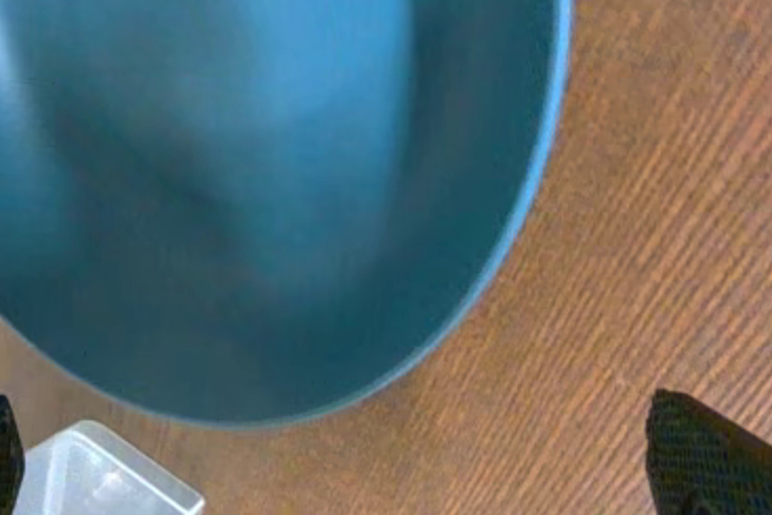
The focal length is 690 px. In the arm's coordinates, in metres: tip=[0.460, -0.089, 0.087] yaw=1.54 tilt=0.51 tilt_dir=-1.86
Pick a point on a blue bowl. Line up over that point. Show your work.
Blue bowl: at (205, 15)
Going straight down, the gripper lands at: (439, 290)
Error right in the image ≈ -0.086 m
Error up in the image ≈ 0.049 m
Image right, in the arm's axes = (cos(yaw), sin(yaw)) = (cos(1.54), sin(1.54)) = (0.031, 1.000)
Image up, in the arm's axes = (-sin(yaw), cos(yaw)) = (-1.000, 0.031)
Move = error right · image right + error up · image up = -0.086 · (0.031, 1.000) + 0.049 · (-1.000, 0.031) = (-0.052, -0.084) m
Goal = tip + move = (0.460, -0.089) + (-0.052, -0.084) = (0.408, -0.173) m
Length of the move = √((-0.052)² + (-0.084)²) = 0.099 m
Lined up to begin with (within 0.02 m)? 0.099 ≥ 0.02, so no
